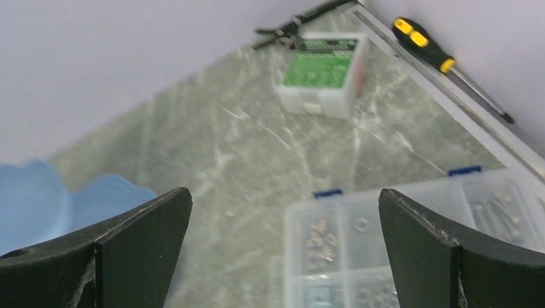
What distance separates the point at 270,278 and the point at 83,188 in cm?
32.3

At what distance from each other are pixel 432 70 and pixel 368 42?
8.8 centimetres

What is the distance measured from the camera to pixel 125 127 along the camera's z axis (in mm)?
527

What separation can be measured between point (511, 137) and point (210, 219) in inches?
13.09

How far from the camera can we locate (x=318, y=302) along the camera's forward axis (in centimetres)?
26.2

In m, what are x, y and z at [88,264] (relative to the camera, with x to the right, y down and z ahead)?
(-0.044, 0.026, 0.081)

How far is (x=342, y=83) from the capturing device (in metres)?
0.361

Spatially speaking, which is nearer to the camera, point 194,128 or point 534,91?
point 534,91

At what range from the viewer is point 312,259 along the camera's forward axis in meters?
0.277

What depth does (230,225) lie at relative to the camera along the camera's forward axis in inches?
14.39

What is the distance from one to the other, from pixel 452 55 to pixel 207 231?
358mm

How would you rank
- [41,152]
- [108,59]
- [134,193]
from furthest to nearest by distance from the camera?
[41,152] → [108,59] → [134,193]

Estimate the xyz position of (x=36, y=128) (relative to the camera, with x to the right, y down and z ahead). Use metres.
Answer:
(-0.360, -0.039, 0.527)

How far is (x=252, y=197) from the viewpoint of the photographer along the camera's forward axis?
37.5 centimetres

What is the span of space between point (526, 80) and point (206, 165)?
0.360 m

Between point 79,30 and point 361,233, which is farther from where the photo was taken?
point 79,30

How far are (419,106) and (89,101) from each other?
478mm

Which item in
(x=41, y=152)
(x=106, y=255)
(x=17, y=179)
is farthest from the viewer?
(x=41, y=152)

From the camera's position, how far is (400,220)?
11.4cm

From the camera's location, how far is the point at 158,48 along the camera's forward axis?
504 millimetres

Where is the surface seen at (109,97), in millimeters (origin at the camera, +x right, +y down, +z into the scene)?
(-253, -89, 530)

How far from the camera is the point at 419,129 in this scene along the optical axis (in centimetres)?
34.4
